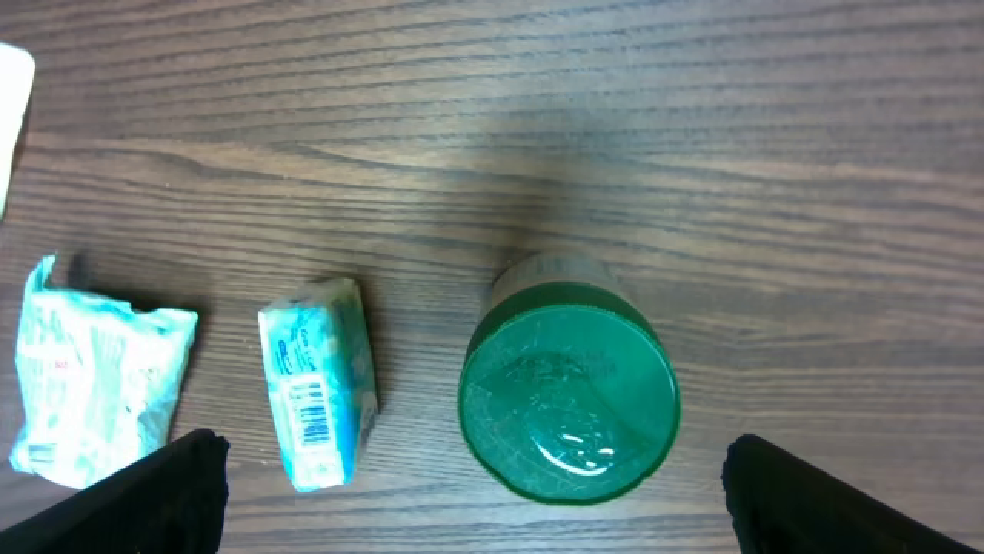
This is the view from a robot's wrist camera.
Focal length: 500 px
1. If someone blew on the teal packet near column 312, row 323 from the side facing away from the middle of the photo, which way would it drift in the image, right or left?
Right.
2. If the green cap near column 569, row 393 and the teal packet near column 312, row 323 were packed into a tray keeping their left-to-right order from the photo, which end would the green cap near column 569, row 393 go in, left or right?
Right.
